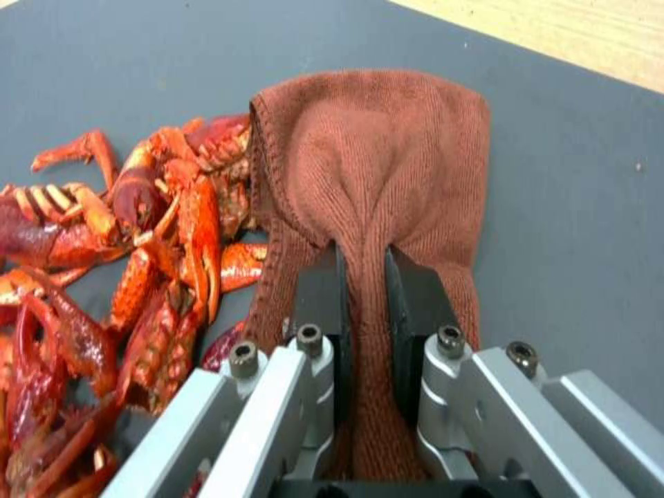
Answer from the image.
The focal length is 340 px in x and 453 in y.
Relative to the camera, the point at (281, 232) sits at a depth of 15 centimeters.
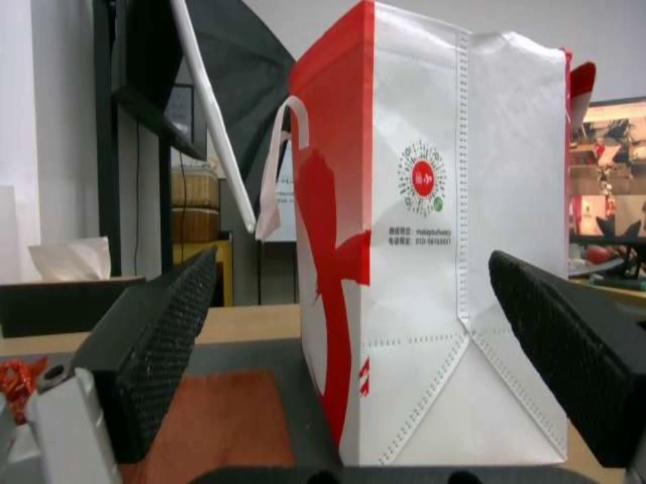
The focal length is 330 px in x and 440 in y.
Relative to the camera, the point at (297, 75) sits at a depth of 34 centimeters.
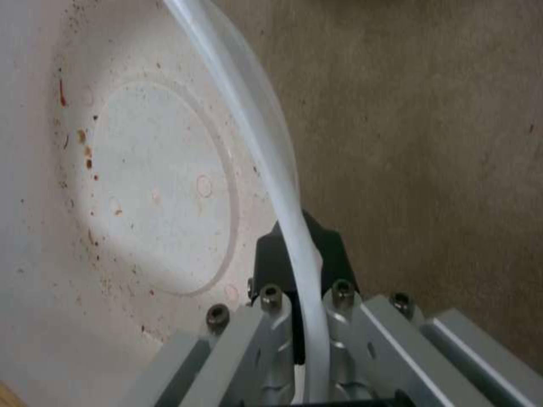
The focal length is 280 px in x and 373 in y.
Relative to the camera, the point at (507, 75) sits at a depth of 58 centimeters.
